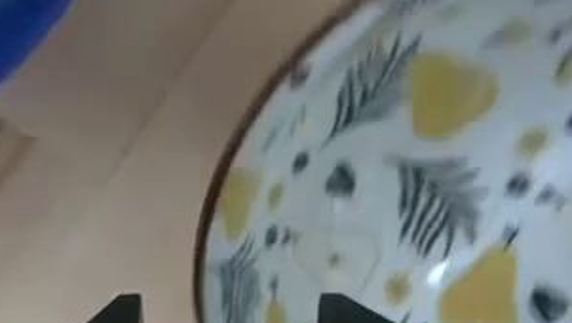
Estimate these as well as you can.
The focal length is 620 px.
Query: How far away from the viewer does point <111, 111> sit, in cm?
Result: Around 14.8 cm.
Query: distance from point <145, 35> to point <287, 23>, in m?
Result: Around 0.033 m.
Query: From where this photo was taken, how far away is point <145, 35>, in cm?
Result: Around 14.4 cm.
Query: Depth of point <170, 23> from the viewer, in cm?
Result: Around 14.4 cm.
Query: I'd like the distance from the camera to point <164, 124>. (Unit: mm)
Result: Around 151 mm.
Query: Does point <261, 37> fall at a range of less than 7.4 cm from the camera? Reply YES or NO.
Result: NO.
